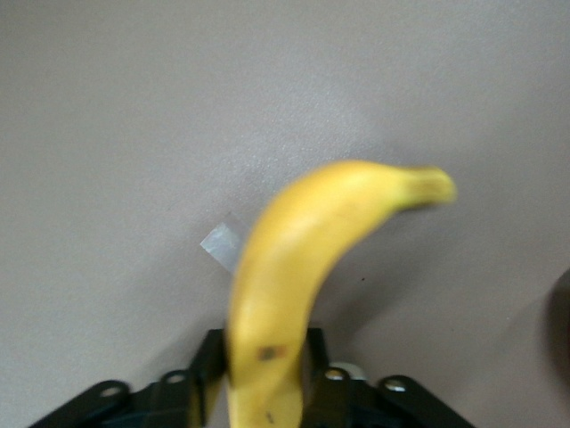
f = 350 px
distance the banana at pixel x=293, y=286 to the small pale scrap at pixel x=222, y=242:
0.05 meters
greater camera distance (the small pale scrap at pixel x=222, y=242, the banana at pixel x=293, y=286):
the small pale scrap
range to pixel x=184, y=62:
0.17 meters
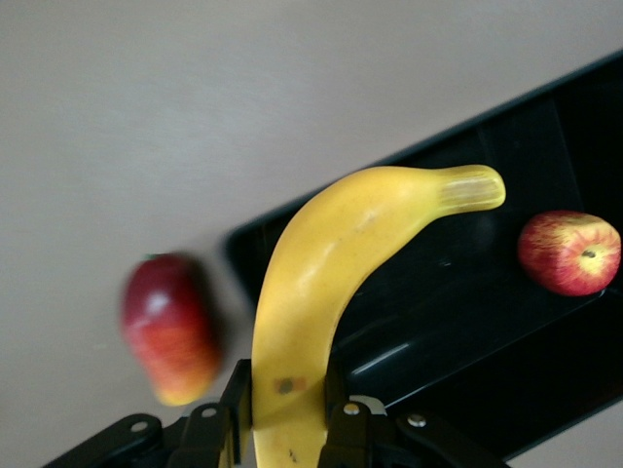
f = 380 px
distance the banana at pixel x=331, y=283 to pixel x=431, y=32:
0.27 meters
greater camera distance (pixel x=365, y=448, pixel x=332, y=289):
pixel x=332, y=289
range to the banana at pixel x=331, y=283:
0.14 meters
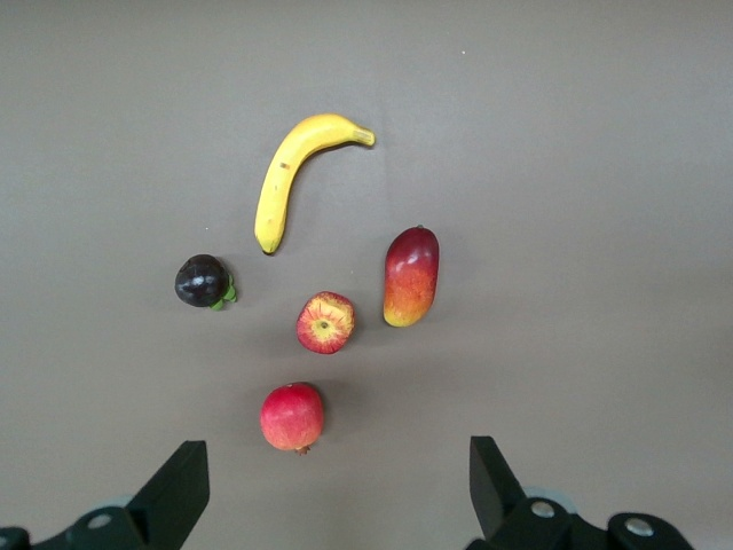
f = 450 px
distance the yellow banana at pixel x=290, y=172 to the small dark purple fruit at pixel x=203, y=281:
0.16 meters
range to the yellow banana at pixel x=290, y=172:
0.51 meters
